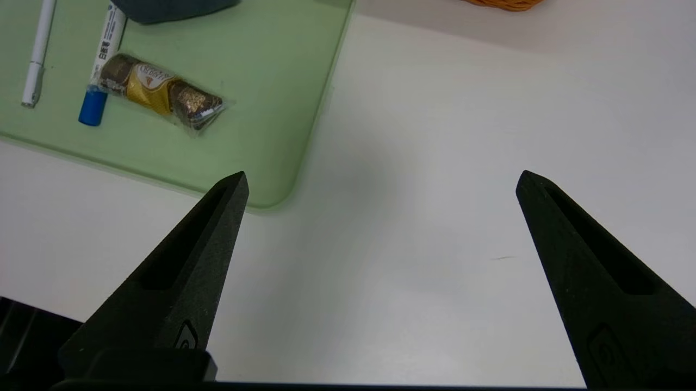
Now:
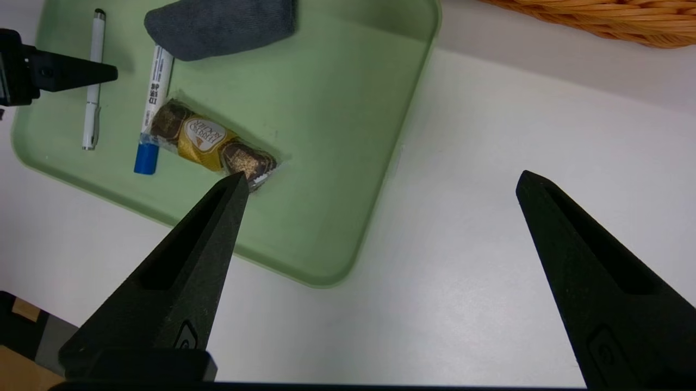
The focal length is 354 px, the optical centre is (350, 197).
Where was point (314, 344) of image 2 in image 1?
[258, 269]
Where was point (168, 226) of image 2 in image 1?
[112, 171]
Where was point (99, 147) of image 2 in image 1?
[41, 105]
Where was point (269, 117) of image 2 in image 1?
[214, 70]
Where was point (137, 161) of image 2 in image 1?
[82, 110]
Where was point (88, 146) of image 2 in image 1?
[28, 103]
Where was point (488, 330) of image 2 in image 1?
[415, 236]
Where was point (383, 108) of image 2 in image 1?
[314, 60]
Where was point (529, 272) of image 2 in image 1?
[443, 182]
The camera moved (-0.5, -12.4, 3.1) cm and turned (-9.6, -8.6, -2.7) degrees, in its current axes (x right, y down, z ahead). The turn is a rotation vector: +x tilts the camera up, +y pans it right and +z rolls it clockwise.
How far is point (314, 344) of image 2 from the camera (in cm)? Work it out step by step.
Same point in image 1: (258, 269)
Lens distortion: small
Corrected for the turn = (258, 269) rotated by (9.6, 8.6, 2.7) degrees = (312, 205)
Parallax in y = 205 - 344 = -139 px
Pixels from centre = 205 - 197 = 8 px
Depth = (focal length * move down - pixels from centre * move ahead) / parallax = (354 * (-12.4) - 8 * 3.1) / (-139) = (-4389.6 - 24.8) / (-139) = -4414.4 / (-139) = 31.8 cm
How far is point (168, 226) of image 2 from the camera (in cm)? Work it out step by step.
Same point in image 1: (112, 171)
Lens distortion: small
Corrected for the turn = (112, 171) rotated by (9.6, 8.6, 2.7) degrees = (180, 105)
Parallax in y = 105 - 226 = -121 px
Pixels from centre = 105 - 197 = -92 px
Depth = (focal length * move down - pixels from centre * move ahead) / parallax = (354 * (-12.4) - (-92) * 3.1) / (-121) = (-4389.6 - (-285.2)) / (-121) = -4104.4 / (-121) = 33.9 cm
